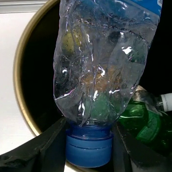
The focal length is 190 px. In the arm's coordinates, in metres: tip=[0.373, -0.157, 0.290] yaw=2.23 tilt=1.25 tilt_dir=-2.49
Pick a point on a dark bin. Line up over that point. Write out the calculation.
Dark bin: pixel (26, 108)
Going straight down, the gripper lands at: (89, 123)
Offset right in the image ≈ -0.055 m
Offset up in the image ≈ 0.016 m
Image right, in the arm's axes = (cos(yaw), sin(yaw)) = (cos(2.23), sin(2.23)) = (-0.612, 0.790)
Image up, in the arm's axes = (-sin(yaw), cos(yaw)) = (-0.790, -0.612)
Move = offset right × image right + offset up × image up = -0.055 × (-0.612, 0.790) + 0.016 × (-0.790, -0.612) = (0.021, -0.053) m
Target = tip + move = (0.373, -0.157) + (0.021, -0.053) = (0.394, -0.210) m
Distance to move = √(0.021² + (-0.053)²) = 0.057 m
Lined up already (within 0.02 m)? 0.057 ≥ 0.02, so no
